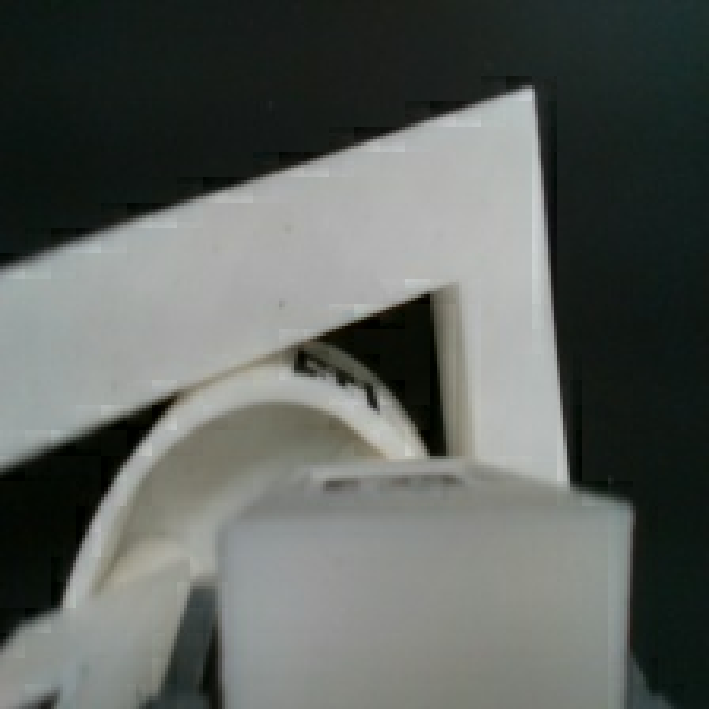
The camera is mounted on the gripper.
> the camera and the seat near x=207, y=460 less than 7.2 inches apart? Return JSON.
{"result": true}
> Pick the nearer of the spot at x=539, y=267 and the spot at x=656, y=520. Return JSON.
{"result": "spot at x=539, y=267"}
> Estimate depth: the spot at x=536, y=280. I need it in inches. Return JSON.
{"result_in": 4.4}
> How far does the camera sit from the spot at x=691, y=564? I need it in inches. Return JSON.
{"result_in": 5.9}
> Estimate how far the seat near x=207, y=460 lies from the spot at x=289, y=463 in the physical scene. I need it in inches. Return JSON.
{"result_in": 0.7}
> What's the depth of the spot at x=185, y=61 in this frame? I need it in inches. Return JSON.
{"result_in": 5.0}
